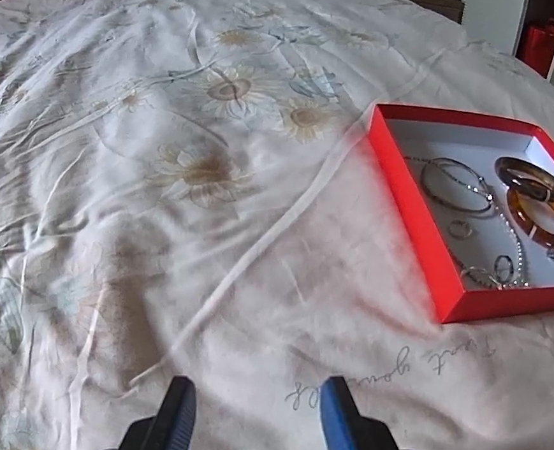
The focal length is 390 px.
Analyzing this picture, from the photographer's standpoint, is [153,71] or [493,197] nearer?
[493,197]

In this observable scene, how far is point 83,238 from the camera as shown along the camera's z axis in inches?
11.20

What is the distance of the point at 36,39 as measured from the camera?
30.37 inches

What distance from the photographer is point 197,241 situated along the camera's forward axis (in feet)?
0.942

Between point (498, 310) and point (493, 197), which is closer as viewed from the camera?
point (498, 310)

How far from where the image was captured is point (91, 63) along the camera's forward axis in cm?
54.4

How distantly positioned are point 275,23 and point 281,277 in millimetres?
558

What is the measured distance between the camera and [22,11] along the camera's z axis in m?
1.043

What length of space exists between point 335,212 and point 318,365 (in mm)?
128

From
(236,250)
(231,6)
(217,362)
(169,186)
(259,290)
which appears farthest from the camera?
(231,6)

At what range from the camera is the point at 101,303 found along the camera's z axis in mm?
243

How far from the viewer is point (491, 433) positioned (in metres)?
0.170

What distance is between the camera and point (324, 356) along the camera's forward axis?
0.220m

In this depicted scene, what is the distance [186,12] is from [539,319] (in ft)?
2.697

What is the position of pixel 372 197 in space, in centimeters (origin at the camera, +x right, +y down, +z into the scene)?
(7.6, -2.3, 30.7)

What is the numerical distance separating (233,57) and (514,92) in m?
0.395

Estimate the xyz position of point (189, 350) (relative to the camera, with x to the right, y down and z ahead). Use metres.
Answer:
(-0.055, 0.077, 0.231)

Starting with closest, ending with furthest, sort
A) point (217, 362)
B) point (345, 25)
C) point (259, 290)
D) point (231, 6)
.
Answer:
point (217, 362) → point (259, 290) → point (345, 25) → point (231, 6)

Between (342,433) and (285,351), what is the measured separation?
0.467ft

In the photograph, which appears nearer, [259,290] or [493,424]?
[493,424]

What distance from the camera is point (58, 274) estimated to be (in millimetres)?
261

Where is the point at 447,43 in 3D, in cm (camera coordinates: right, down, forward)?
(29.8, -32.9, 59.3)

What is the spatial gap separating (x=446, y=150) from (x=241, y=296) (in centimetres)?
25.3
